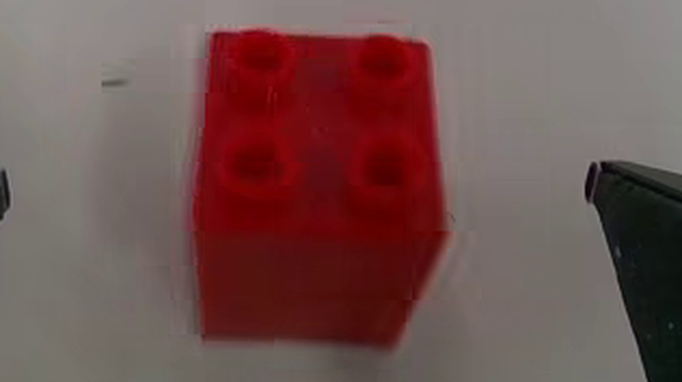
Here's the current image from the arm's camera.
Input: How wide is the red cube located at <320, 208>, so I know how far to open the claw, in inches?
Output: That'd be about 1.1 in.
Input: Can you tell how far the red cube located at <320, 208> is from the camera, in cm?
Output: Approximately 10.0 cm.
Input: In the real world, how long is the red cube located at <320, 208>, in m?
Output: Around 0.043 m, longest side.
